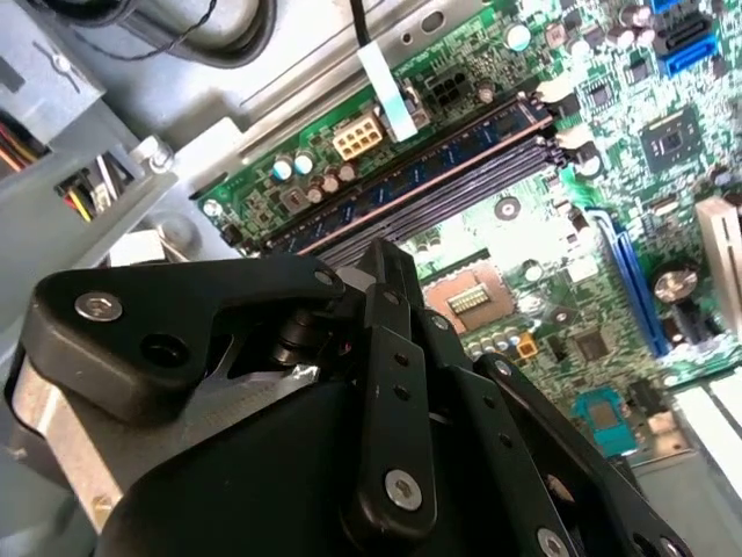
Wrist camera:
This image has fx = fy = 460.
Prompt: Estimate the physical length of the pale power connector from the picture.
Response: About 2.0 centimeters.

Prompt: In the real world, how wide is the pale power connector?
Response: About 1.4 centimeters.

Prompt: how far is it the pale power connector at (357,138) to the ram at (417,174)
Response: About 2.9 centimeters.

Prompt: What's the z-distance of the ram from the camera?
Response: About 17.8 centimeters.

